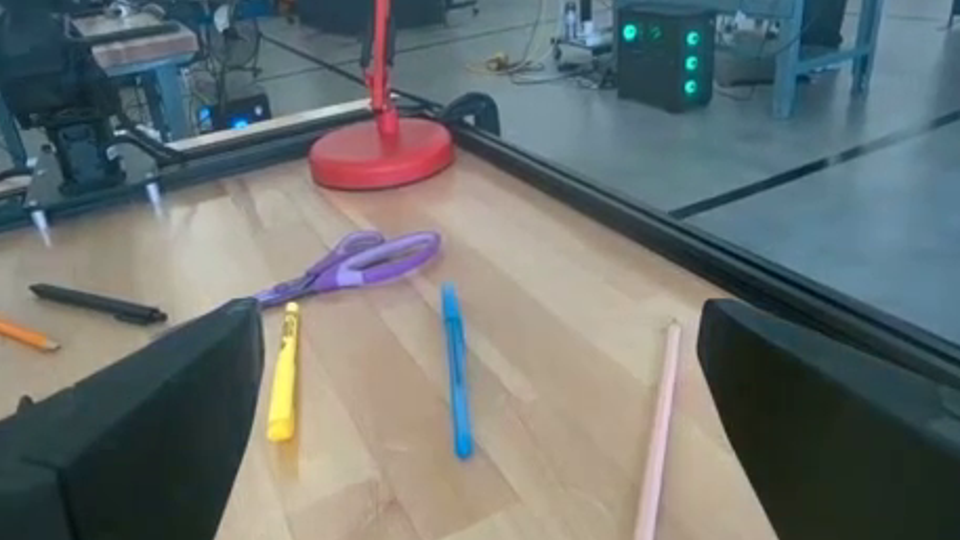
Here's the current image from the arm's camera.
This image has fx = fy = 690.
Would pulling the scissors at (370, 257) toward the black pen at (131, 314) mean dragging it to the left in the image? yes
Would the black pen at (131, 314) lead if the blue pen at (463, 442) and the black pen at (131, 314) got reeled in toward the camera together? no
If the gripper swept sideways toward the black pen at (131, 314), which of its sides, left or right, would the gripper reach first, as seen from the camera? right
In a sideways sweep starting at the far left edge of the camera view, does the gripper line up with the scissors at (370, 257) before or after its current spot? before
